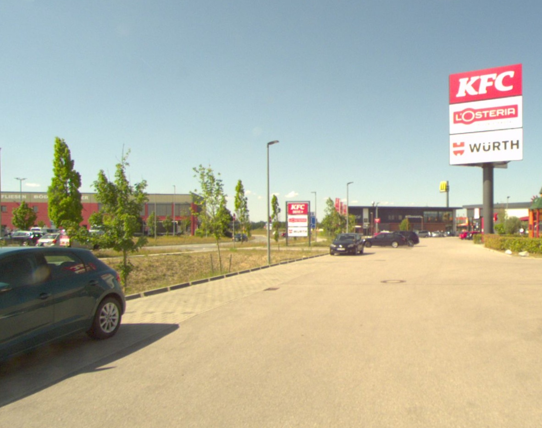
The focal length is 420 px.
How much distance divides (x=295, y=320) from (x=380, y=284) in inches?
211

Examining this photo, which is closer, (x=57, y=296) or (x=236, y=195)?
(x=57, y=296)

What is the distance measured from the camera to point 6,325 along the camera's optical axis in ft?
17.7

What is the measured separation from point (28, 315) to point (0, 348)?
1.43 feet

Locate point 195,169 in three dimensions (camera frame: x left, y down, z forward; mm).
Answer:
(3631, -2355, 24336)

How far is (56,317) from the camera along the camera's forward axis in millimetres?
6096

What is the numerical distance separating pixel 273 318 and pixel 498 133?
140ft

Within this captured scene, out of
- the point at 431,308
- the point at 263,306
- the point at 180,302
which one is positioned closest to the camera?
the point at 431,308

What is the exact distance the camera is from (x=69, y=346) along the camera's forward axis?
20.9 feet

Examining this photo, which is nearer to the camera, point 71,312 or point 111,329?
point 71,312

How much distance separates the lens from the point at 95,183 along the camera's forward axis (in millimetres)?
17703

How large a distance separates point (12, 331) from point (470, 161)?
150 feet

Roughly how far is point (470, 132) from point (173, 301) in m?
42.0

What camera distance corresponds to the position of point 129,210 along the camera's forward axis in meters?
17.6

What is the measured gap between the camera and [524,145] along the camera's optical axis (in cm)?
3965

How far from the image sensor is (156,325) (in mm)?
8424

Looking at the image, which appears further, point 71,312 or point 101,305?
point 101,305

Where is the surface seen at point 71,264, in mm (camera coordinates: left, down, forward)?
(2646, 735, 6837)

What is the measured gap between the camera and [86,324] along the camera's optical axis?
6584mm

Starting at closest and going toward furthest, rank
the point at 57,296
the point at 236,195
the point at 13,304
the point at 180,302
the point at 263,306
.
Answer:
the point at 13,304 < the point at 57,296 < the point at 263,306 < the point at 180,302 < the point at 236,195

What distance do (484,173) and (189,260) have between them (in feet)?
110

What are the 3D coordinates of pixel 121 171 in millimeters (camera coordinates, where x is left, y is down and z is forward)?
(5330, -1568, 18228)

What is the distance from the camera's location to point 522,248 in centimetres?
2463
